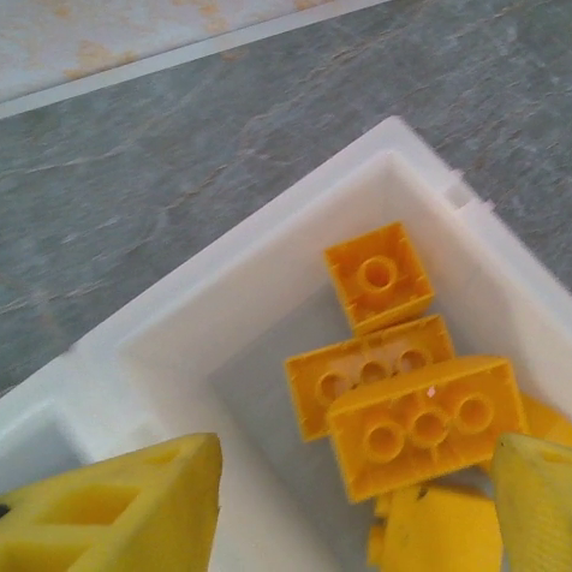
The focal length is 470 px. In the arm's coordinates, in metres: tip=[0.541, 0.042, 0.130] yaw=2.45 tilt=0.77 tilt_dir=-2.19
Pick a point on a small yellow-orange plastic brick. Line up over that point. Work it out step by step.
Small yellow-orange plastic brick: at (382, 286)
Spot straight below the gripper: (371, 447)
Gap right in the image ≈ 0.004 m
Gap up in the image ≈ 0.056 m
Image right, in the arm's axes = (cos(yaw), sin(yaw)) = (cos(2.45), sin(2.45)) = (-0.770, 0.638)
Image up, in the arm's axes = (-sin(yaw), cos(yaw)) = (-0.638, -0.770)
Move = gap right × image right + gap up × image up = 0.004 × (-0.770, 0.638) + 0.056 × (-0.638, -0.770) = (-0.039, -0.041) m
Goal = tip + move = (0.541, 0.042) + (-0.039, -0.041) = (0.502, 0.001) m
Length of the move = √((-0.039)² + (-0.041)²) = 0.057 m
Lined up to begin with (within 0.02 m)? 0.057 ≥ 0.02, so no
